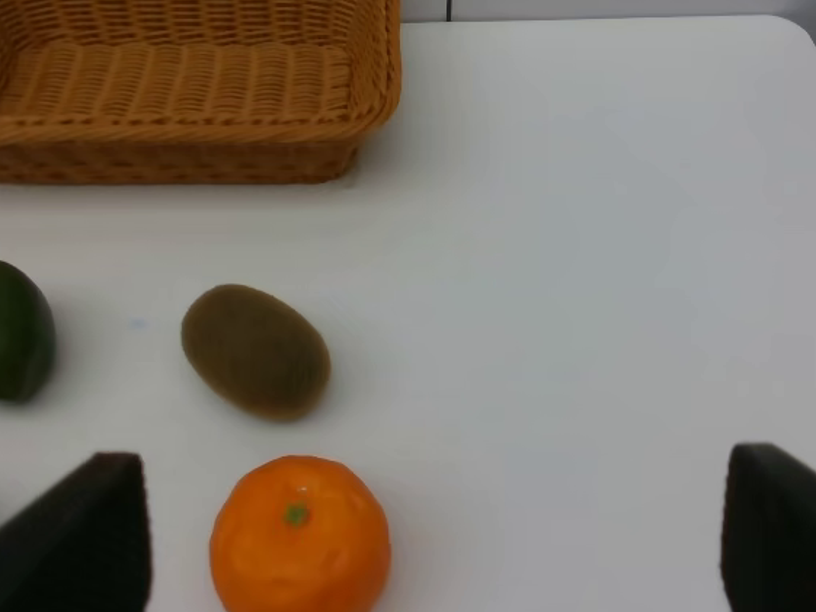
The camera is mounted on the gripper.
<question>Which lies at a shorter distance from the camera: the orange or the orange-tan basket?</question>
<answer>orange</answer>
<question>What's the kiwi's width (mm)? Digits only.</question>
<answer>55</answer>
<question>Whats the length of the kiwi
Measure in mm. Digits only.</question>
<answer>81</answer>
